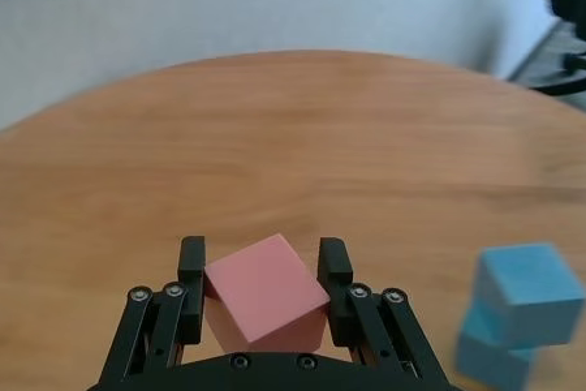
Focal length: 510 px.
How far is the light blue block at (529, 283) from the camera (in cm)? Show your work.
Physical size ≈ 4.0 cm
Endpoints: (526, 245), (536, 345)
Size in the image = sqrt((536 - 526)^2 + (345 - 245)^2) = 100 px
Distance = focal length * physical size / size in the image = 510 * 4.0 / 100 = 20.4 cm
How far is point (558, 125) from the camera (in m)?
0.393
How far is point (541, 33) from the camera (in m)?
2.120
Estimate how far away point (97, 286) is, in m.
0.319
